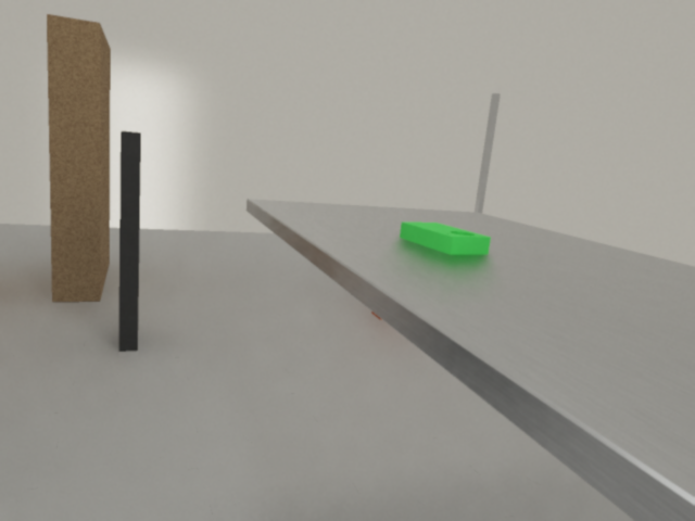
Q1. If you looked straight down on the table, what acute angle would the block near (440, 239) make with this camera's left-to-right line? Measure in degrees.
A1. 61 degrees

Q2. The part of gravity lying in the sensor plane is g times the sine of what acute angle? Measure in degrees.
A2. 78 degrees

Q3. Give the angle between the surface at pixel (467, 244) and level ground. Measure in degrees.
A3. 90 degrees

